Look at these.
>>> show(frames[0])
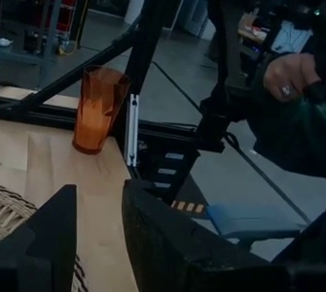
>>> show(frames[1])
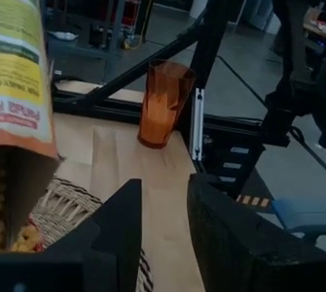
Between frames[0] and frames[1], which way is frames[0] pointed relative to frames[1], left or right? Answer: Right.
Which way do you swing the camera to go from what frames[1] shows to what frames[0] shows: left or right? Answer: Right.
